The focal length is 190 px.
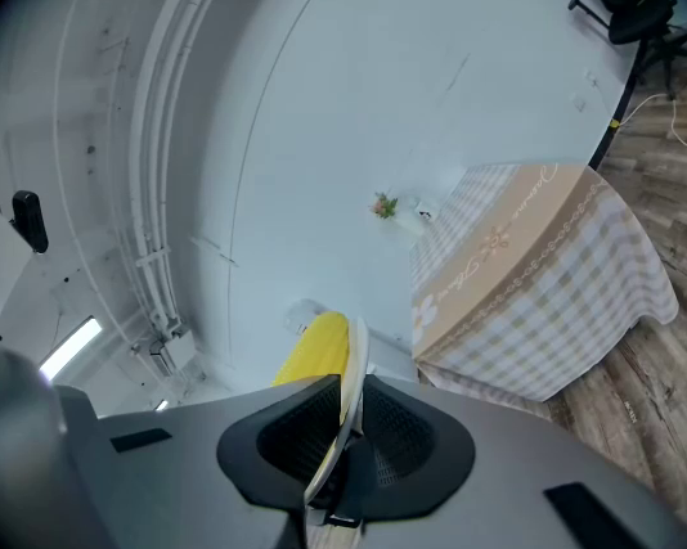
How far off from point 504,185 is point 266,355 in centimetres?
310.3

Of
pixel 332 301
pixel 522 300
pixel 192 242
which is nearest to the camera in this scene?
pixel 522 300

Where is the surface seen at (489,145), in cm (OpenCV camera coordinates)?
(72.7, -65.6, 71.5)

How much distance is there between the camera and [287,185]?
1178 millimetres

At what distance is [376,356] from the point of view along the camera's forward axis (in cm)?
150.5

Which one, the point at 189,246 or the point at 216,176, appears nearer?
the point at 216,176

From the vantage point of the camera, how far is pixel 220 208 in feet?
4.843

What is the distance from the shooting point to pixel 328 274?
1.472m

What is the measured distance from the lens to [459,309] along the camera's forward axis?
384 millimetres

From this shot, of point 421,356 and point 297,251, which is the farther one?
point 297,251

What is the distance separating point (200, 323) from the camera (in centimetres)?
304.6

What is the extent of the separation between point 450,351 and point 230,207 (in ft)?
5.691

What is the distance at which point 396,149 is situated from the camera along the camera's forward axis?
2.905 ft

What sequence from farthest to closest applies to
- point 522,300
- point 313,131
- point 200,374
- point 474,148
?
point 200,374
point 313,131
point 474,148
point 522,300

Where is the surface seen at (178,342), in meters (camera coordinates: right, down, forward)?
(-3.095, 1.254, 2.876)

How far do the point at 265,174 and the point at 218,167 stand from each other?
501 millimetres

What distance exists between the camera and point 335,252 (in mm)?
1347

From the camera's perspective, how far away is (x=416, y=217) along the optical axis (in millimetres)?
1014

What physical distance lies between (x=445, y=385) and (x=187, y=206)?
2420 millimetres

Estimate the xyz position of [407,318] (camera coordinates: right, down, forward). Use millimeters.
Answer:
(498, 344, 1440)

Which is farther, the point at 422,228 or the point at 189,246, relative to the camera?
the point at 189,246

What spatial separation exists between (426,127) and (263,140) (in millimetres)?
973

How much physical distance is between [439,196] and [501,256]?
76.7cm
